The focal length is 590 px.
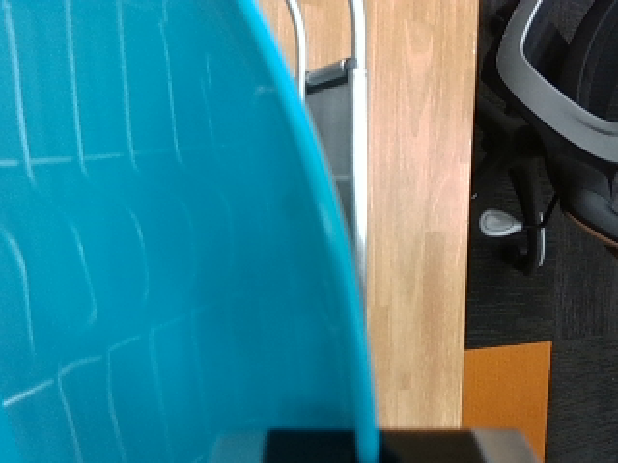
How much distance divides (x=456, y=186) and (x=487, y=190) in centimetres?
87.2

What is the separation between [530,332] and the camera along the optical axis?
1.497 metres

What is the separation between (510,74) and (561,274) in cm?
82.5

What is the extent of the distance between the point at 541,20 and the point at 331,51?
29.17 inches

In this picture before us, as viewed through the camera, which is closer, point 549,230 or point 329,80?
point 329,80

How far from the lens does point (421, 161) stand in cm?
37.2

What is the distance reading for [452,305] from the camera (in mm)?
391

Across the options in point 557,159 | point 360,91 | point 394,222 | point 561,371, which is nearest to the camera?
point 360,91

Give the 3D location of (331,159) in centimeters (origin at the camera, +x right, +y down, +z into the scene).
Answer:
(0.5, -2.7, 22.5)

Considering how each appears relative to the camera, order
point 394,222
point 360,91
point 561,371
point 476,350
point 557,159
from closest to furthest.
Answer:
1. point 360,91
2. point 394,222
3. point 557,159
4. point 476,350
5. point 561,371

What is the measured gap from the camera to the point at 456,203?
1.277 ft

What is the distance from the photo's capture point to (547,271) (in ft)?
4.972

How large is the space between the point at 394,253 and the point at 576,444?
1.539 metres

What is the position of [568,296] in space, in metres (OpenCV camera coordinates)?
(0.658, 0.173, 1.566)

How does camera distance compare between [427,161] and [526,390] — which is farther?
[526,390]

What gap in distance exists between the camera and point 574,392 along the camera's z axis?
160.7cm

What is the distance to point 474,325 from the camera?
1.397 meters

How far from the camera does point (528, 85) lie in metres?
0.856

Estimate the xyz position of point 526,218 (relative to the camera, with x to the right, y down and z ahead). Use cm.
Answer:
(45.0, -2.5, 128.8)

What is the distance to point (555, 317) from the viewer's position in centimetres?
154.3

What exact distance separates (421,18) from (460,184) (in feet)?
0.352

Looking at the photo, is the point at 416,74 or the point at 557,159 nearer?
the point at 416,74

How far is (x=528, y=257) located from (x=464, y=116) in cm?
105.1
